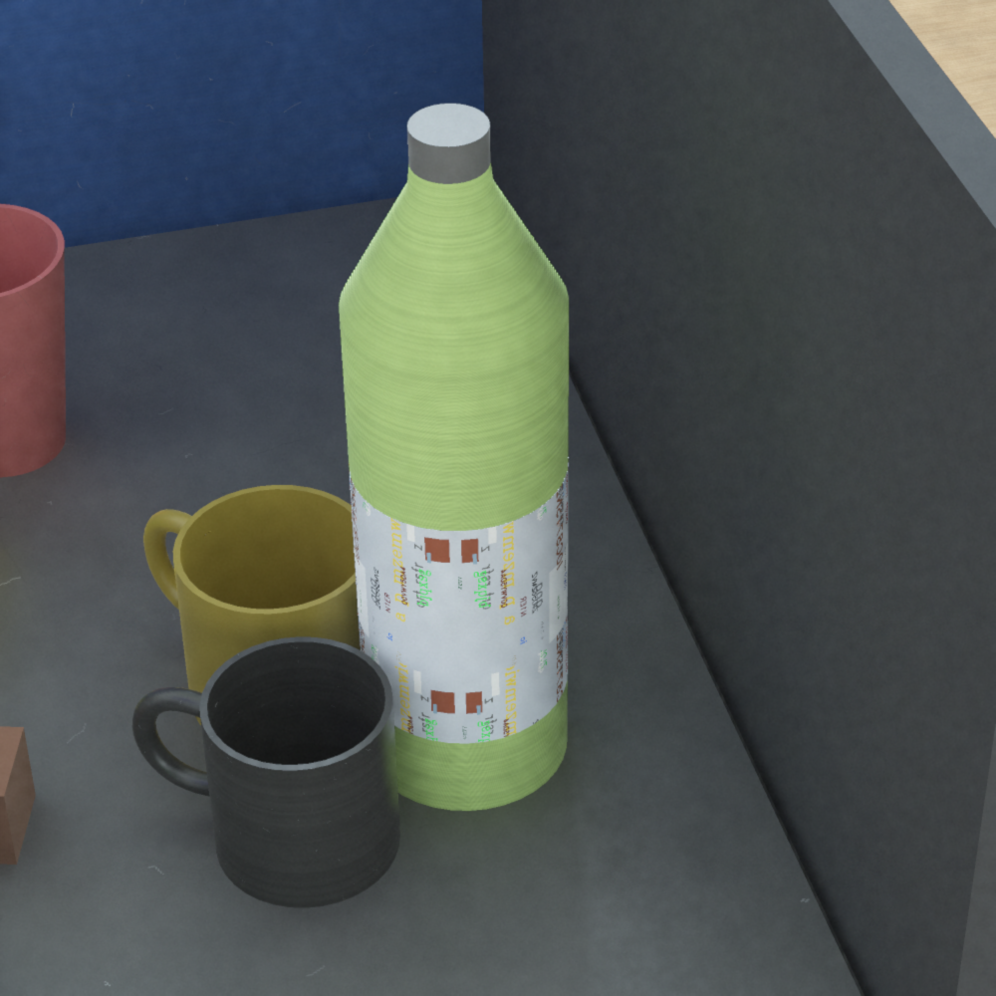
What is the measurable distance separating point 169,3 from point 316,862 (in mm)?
537

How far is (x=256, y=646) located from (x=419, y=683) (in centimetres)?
6.9

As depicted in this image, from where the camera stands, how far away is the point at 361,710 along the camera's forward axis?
43.57 inches

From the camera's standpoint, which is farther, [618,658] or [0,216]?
[0,216]

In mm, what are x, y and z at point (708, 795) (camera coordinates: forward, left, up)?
(1133, -90, -127)

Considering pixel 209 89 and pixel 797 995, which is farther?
pixel 209 89

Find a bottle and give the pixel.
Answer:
[461, 474]

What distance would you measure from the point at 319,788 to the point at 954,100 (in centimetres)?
37.7

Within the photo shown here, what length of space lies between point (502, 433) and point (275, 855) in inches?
7.94

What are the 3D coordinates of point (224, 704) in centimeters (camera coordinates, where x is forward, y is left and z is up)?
(109.1, 11.2, -8.5)

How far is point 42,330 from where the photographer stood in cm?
126.0

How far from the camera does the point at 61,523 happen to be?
1.280 metres

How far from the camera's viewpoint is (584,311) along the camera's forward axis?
1.338 meters

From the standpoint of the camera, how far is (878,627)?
96.8cm

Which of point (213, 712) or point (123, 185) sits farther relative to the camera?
point (123, 185)

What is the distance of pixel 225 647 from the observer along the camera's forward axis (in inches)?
44.11

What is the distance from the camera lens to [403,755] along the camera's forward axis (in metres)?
1.119

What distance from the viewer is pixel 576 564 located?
4.106 ft
